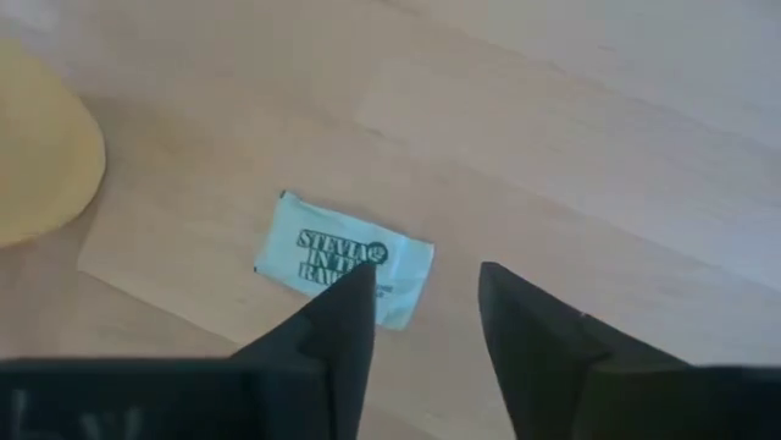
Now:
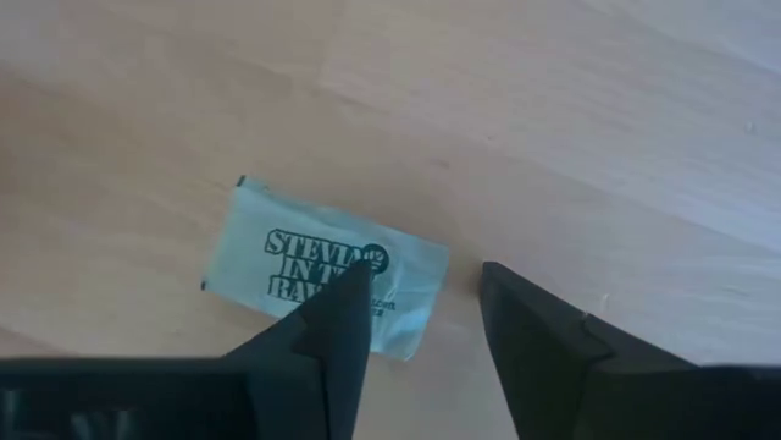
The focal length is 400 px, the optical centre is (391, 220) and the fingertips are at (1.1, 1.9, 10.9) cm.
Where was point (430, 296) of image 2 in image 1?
[419, 282]
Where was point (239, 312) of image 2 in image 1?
[280, 288]
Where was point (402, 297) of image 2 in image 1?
[397, 283]
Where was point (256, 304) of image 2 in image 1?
[291, 283]
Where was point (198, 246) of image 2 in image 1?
[253, 237]
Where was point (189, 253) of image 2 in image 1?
[247, 244]
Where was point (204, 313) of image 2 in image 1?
[258, 287]
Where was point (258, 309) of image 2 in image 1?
[292, 287]
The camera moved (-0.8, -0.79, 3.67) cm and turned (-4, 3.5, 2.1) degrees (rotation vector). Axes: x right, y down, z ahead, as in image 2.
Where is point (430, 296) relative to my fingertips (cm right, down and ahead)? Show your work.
Match in image 1: (419, 282)
Lens distortion: small
Corrected for the turn = (419, 282) rotated by (4, -3.5, -2.1) degrees = (396, 253)
Disparity in y = 253 - 296 = -43 px
Pixels from centre = 253 - 220 = 33 px
Depth = (focal length * move down - pixels from centre * move ahead) / disparity = (400 * (-0.79) - 33 * 3.67) / (-43) = (-316 - 121.11) / (-43) = -437.11 / (-43) = 10.2 cm
Right of the camera = (x - centre x) * depth / focal length = (430 - 391) * 10.2 / 400 = 1.0 cm
Down from the camera = (y - centre y) * depth / focal length = (296 - 220) * 10.2 / 400 = 1.9 cm
From the fingertips = (right, down, depth) - fingertips = (1.0, 1.9, 10.2) - (1.1, 1.9, 10.9) = (-0.1, 0.0, -0.7) cm
Between the fingers? yes
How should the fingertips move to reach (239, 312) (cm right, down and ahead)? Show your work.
Match in image 1: (280, 288)
Lens distortion: small
Corrected for the turn = (280, 288) rotated by (4, -3.5, -2.1) degrees = (257, 265)
Disparity in y = 265 - 312 = -47 px
Pixels from centre = 265 - 220 = 45 px
Depth = (focal length * move down - pixels from centre * move ahead) / disparity = (400 * (-0.79) - 45 * 3.67) / (-47) = (-316 - 165.15) / (-47) = -481.15 / (-47) = 10.2 cm
Right of the camera = (x - centre x) * depth / focal length = (239 - 391) * 10.2 / 400 = -3.9 cm
Down from the camera = (y - centre y) * depth / focal length = (312 - 220) * 10.2 / 400 = 2.3 cm
From the fingertips = (right, down, depth) - fingertips = (-3.9, 2.3, 10.2) - (1.1, 1.9, 10.9) = (-5.0, 0.4, -0.7) cm
Between the fingers? maybe
